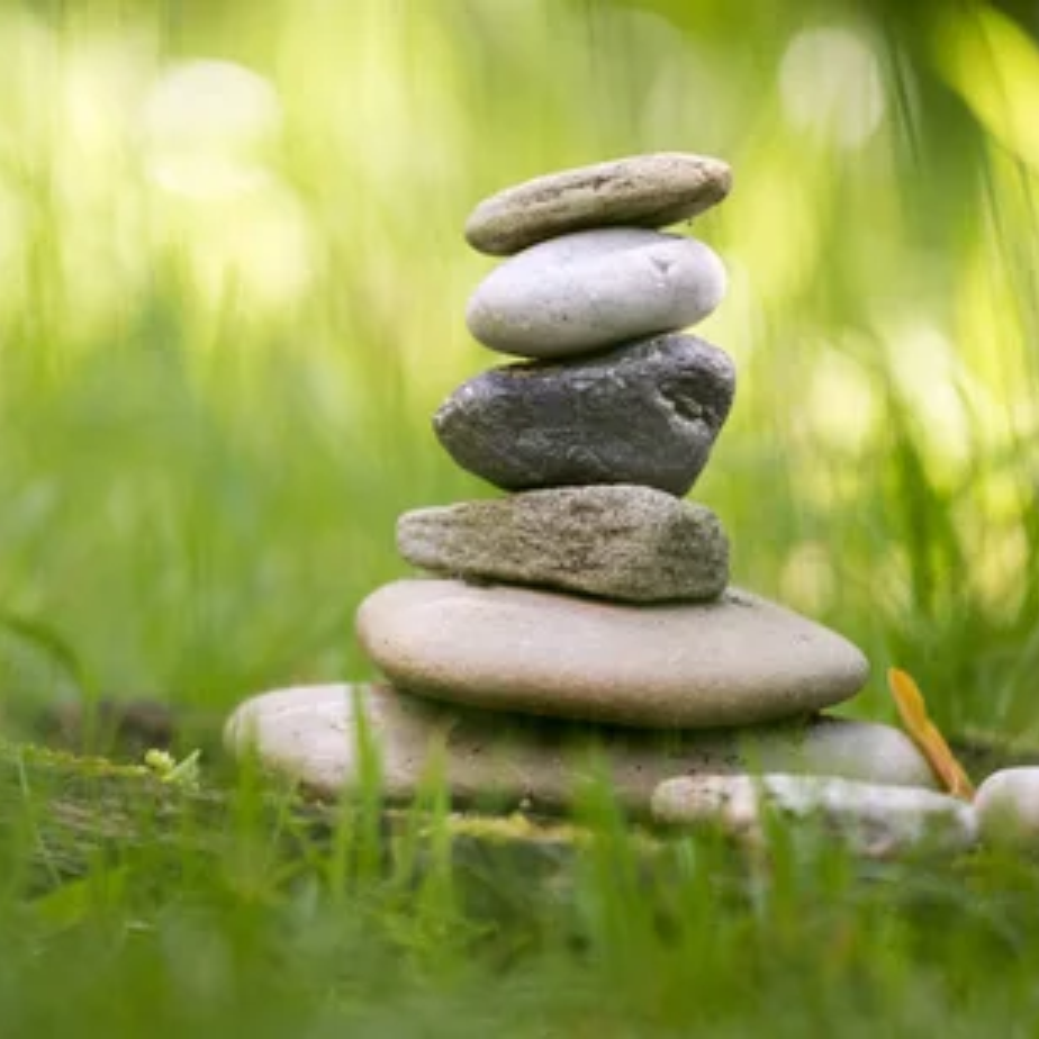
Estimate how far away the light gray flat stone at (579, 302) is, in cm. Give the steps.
Edges: (465, 322), (721, 258)
True span ≈ 34.9 cm
Span in pixels = sqrt((721 - 465)^2 + (322 - 258)^2) = 264 px
Focal length ≈ 2010 px
Depth = focal length * true span / span in pixels = 2010 * 34.9 / 264 = 265.7 cm
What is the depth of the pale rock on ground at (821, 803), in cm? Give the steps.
Edges: (652, 792), (977, 831)
True span ≈ 36.3 cm
Span in pixels = sqrt((977 - 652)^2 + (831 - 792)^2) = 327 px
Depth = focal length * true span / span in pixels = 2010 * 36.3 / 327 = 223.1 cm
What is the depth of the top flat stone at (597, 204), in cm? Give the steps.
Edges: (463, 226), (733, 175)
True span ≈ 36.3 cm
Span in pixels = sqrt((733 - 463)^2 + (226 - 175)^2) = 275 px
Depth = focal length * true span / span in pixels = 2010 * 36.3 / 275 = 265.3 cm
